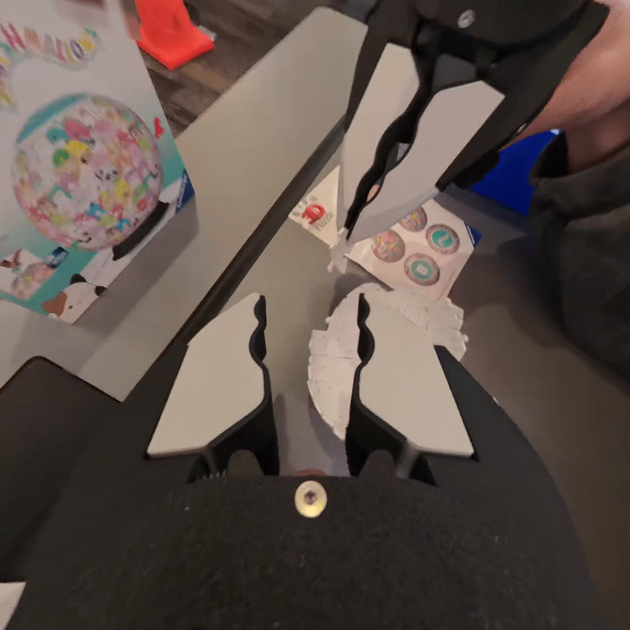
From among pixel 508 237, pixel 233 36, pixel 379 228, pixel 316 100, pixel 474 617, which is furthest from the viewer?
pixel 233 36

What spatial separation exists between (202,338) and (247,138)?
0.360 metres

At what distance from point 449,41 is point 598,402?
375 mm

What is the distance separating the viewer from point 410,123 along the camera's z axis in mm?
142

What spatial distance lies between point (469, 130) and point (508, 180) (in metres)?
0.291

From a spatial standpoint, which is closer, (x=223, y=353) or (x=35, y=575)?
(x=35, y=575)

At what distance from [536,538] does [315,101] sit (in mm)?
501

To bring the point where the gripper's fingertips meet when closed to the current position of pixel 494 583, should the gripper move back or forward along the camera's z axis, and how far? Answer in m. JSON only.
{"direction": "back", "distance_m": 0.104}

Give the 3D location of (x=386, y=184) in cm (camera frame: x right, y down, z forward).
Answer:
(3.8, -7.0, 14.2)

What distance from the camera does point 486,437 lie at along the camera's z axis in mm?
63

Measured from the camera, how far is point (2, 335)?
0.795 feet

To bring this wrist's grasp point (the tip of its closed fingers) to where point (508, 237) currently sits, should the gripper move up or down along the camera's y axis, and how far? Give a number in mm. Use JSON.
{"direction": "up", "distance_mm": 93}

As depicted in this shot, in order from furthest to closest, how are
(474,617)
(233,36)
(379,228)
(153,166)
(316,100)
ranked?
(233,36) > (316,100) > (153,166) > (379,228) > (474,617)

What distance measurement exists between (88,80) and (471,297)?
0.386m

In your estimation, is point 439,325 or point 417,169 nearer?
point 417,169

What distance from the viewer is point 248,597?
0.126ft

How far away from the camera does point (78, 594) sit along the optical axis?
0.039 m

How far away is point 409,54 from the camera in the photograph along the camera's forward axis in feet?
0.413

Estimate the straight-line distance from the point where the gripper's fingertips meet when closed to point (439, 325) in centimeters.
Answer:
13.8

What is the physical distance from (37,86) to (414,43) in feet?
0.687

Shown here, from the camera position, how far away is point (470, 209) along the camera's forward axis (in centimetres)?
36.0

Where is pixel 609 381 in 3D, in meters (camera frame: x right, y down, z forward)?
(0.335, 0.075, 0.301)

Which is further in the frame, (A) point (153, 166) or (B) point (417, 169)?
(A) point (153, 166)

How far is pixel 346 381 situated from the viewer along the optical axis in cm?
25.8

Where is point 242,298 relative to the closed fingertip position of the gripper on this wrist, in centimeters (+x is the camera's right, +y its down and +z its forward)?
(-7.6, -0.8, 13.9)

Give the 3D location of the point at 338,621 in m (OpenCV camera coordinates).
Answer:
(0.003, 0.042, 0.037)

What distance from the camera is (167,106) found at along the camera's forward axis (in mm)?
1234
